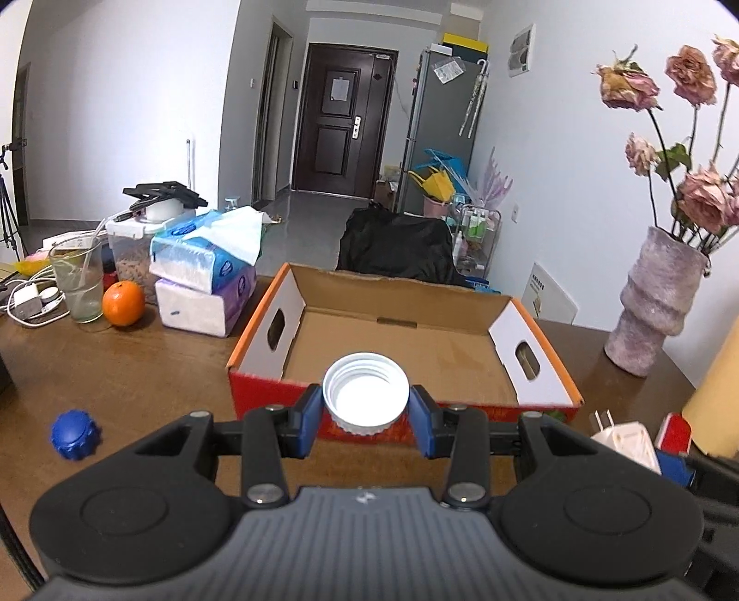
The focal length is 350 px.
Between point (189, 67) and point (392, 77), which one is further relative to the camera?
point (392, 77)

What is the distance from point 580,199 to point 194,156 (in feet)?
8.597

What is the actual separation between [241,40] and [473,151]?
215.8cm

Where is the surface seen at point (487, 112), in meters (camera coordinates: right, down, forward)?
(0.950, -1.540, 2.292)

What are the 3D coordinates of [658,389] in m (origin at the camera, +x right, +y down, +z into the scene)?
(0.511, 0.144, 0.431)

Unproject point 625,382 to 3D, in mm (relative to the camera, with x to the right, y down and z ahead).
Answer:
(423, 122, 441)

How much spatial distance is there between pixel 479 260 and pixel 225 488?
198.4 cm

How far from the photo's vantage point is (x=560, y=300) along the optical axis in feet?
3.863

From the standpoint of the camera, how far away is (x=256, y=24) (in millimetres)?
2102

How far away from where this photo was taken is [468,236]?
1.857m

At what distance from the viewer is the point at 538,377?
0.362m

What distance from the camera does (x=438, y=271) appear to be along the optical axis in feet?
4.957

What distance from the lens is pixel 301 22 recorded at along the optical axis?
123.03 inches

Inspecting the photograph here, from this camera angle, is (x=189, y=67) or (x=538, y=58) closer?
(x=538, y=58)

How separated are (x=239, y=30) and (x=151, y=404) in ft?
9.405

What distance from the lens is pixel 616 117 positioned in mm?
822

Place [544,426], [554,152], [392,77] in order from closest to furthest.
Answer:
[544,426]
[554,152]
[392,77]

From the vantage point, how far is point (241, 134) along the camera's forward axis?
8.685 ft

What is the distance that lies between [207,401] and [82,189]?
356.5 centimetres

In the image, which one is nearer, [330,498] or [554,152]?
[330,498]

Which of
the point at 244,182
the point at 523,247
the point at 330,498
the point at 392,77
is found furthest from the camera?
the point at 392,77

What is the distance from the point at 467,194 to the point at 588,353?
1.868 meters

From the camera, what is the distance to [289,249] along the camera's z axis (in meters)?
2.692
